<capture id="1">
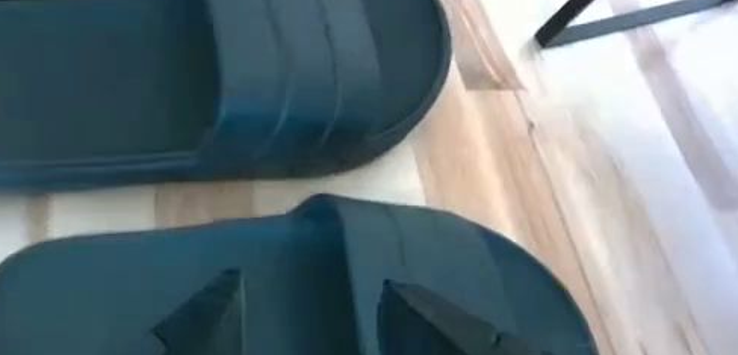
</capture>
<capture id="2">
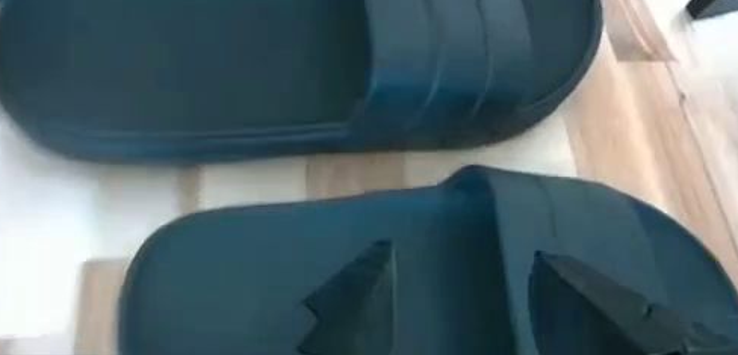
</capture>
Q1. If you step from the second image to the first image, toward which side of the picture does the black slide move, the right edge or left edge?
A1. left edge

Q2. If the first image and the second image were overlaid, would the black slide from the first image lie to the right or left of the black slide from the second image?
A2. left

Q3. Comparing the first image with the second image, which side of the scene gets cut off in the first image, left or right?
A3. left

